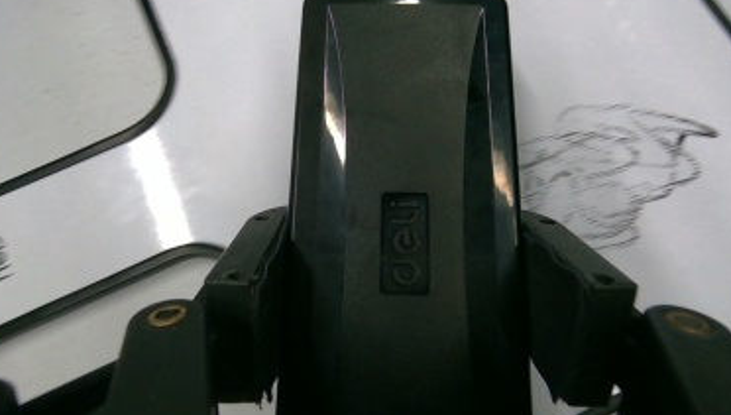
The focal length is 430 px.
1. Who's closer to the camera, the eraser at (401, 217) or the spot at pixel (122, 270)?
eraser at (401, 217)
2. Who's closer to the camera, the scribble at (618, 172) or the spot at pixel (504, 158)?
spot at pixel (504, 158)
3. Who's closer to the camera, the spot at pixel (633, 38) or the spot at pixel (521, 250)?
spot at pixel (521, 250)
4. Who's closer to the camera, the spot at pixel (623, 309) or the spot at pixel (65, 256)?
spot at pixel (623, 309)
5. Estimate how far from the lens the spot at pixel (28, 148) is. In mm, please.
125
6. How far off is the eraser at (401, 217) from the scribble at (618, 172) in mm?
78
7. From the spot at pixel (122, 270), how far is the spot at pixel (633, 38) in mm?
164
